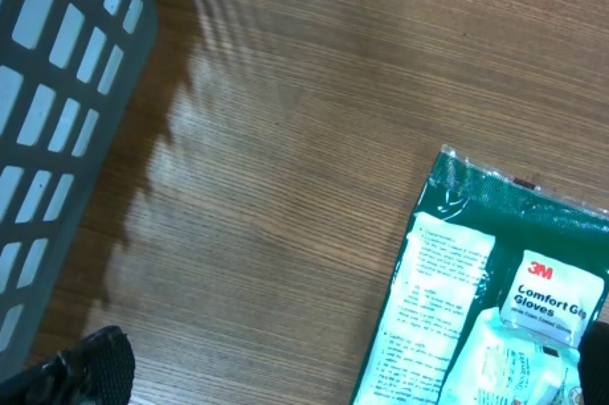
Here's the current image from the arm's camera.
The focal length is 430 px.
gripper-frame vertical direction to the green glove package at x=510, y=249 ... Down
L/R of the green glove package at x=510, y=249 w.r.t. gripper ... Right
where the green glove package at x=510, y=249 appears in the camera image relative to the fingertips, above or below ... Above
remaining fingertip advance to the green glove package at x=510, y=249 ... 16.1 centimeters
